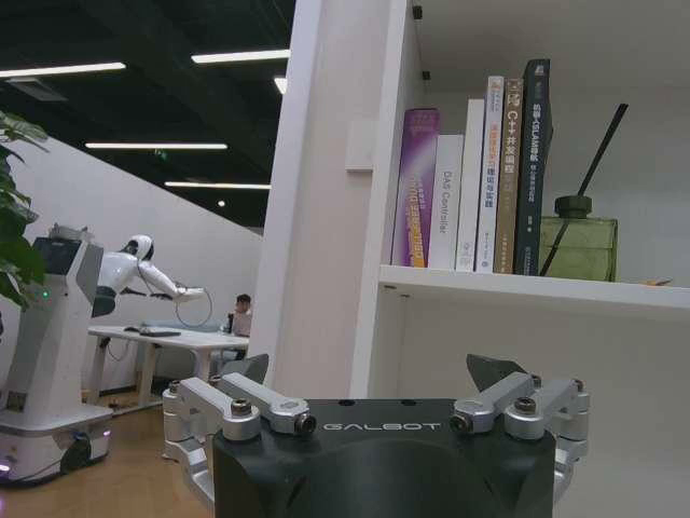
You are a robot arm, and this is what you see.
**distance from camera to the spot at pixel (511, 120)?**
0.47 metres

**Given the spot at pixel (29, 175) and the spot at pixel (256, 89), return the one closer to the camera.**
the spot at pixel (29, 175)

**Please identify which of the spot at pixel (608, 235) and the spot at pixel (188, 231) is nearest the camera.**
the spot at pixel (608, 235)

**How much distance separates the camera from the spot at pixel (663, 91)?**
0.60 metres

**Checking: how far is the spot at pixel (254, 221) from my camera right now?**
6.45 metres

**What's the length of the vector from the spot at pixel (663, 91) to the spot at pixel (29, 175)?**
3.87 metres

